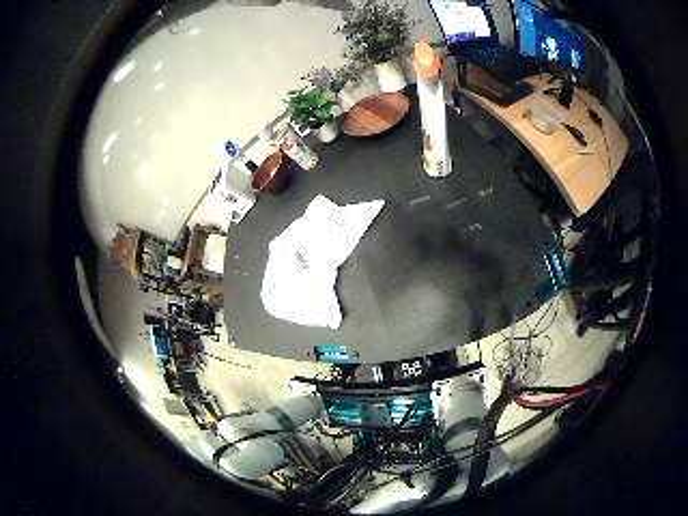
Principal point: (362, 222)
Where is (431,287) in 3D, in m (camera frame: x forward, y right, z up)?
(0.288, 0.129, -0.135)

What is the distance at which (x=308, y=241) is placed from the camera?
39.1 centimetres

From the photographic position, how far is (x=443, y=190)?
354mm

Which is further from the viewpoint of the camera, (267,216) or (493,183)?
(267,216)

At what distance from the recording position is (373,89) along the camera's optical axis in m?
0.616

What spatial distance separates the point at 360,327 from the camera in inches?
12.14

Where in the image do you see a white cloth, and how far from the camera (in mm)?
(319, 254), 360 mm

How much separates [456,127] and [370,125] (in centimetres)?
28.0

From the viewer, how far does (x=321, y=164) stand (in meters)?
0.568

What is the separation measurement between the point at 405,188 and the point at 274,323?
0.548 metres

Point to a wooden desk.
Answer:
(564, 134)

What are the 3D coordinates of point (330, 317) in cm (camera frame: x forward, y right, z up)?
(32.4, -8.0, -22.3)

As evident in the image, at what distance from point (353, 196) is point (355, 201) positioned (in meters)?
0.017

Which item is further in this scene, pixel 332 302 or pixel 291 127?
pixel 291 127

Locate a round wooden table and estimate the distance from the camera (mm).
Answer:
(375, 115), 522 mm

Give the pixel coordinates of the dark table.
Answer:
(463,237)

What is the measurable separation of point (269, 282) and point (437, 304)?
18.37 inches

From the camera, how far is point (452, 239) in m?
0.306

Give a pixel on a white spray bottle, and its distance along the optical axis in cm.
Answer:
[435, 112], 22.2 cm

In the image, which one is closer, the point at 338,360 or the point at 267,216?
the point at 338,360

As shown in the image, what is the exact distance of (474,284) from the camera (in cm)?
25.7

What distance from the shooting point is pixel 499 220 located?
0.908ft
